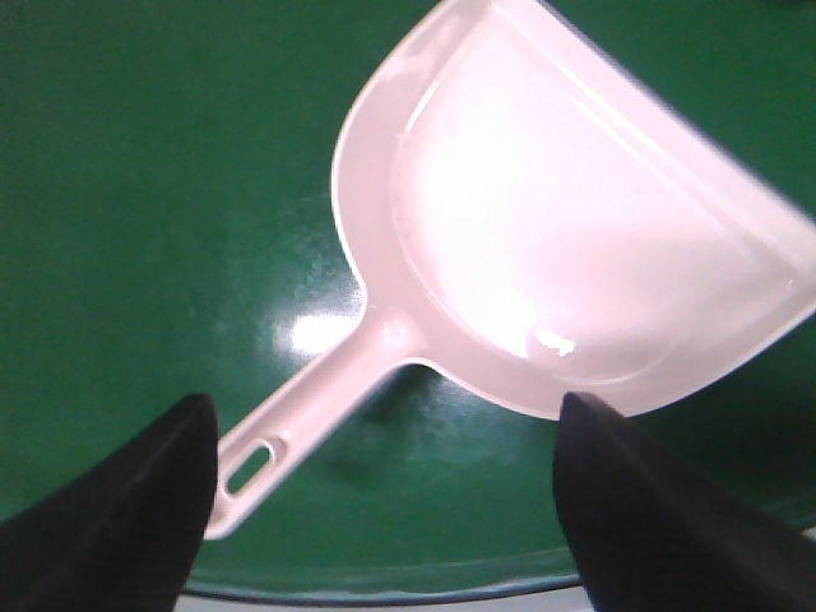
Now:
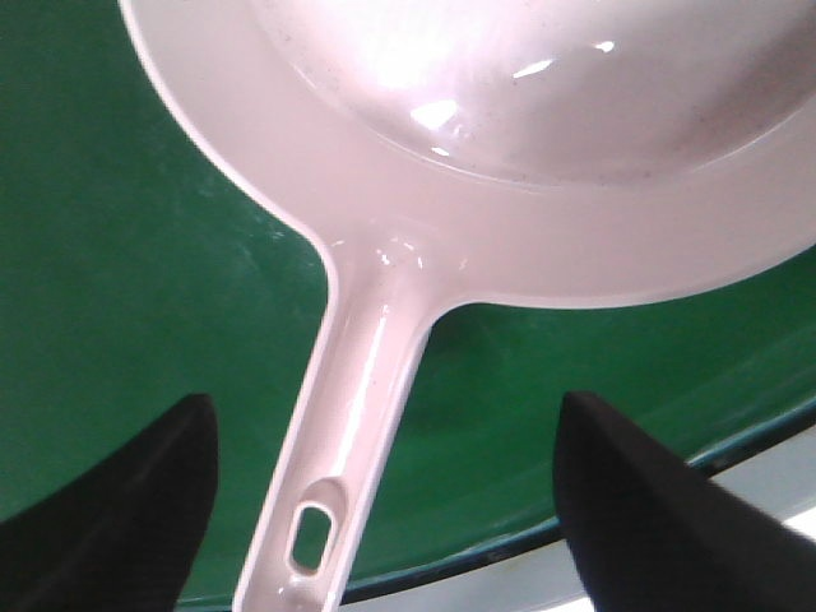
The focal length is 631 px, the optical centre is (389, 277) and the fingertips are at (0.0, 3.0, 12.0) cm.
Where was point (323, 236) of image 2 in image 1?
[369, 299]
